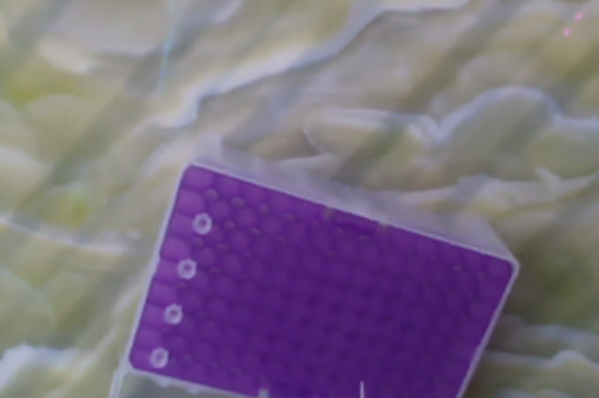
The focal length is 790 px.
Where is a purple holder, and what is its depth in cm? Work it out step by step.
Location: (310, 300)
Opposite edges: (156, 259), (481, 350)
Span in pixels = √((481 − 156)² + (350 − 259)²) = 337 px
Actual span ≈ 12.0 cm
Distance = focal length × actual span / span in pixels = 790 × 12.0 / 337 = 28.1 cm
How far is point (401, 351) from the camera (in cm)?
28.8
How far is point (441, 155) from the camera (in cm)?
30.9
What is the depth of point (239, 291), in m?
0.274
